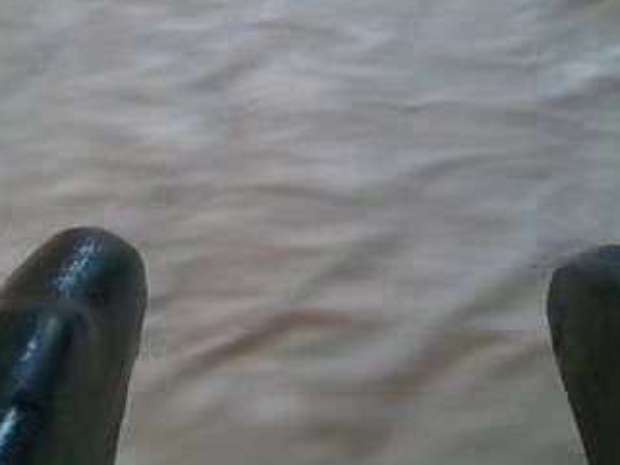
Along the viewing direction, how far away is the point at (12, 6)? I need it in cm. Answer: 65.0 cm.
What's the range from the camera to the point at (489, 363)? I need it in cm. Answer: 46.0 cm.
Which is the more faraway one, the point at (56, 47) or the point at (429, 328)? Answer: The point at (56, 47).
Which of the two, the point at (532, 151) or the point at (58, 296), is further from the camera? Answer: The point at (532, 151).
Depth reading at the point at (335, 83)? I need it in cm. Answer: 63.5 cm.
what is distance between the point at (56, 47) and the point at (429, 328)
I need it in cm. Answer: 37.7 cm.
